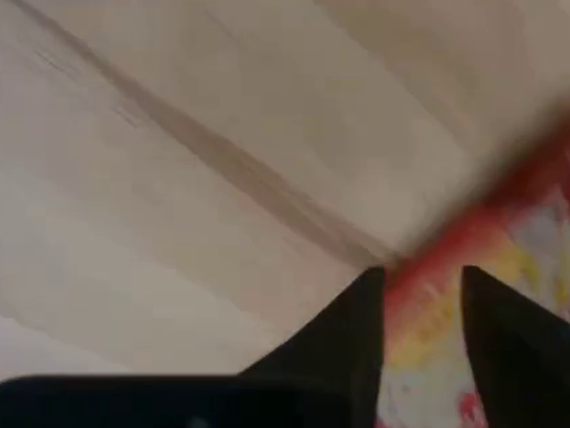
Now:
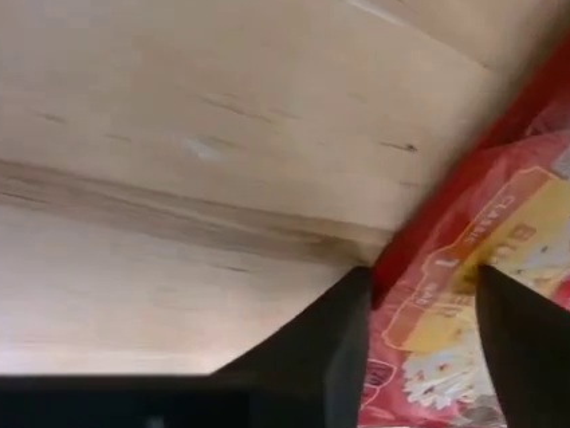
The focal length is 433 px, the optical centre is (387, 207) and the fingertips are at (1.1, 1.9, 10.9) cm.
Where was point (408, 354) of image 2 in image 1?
[390, 365]
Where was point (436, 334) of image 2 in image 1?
[410, 354]
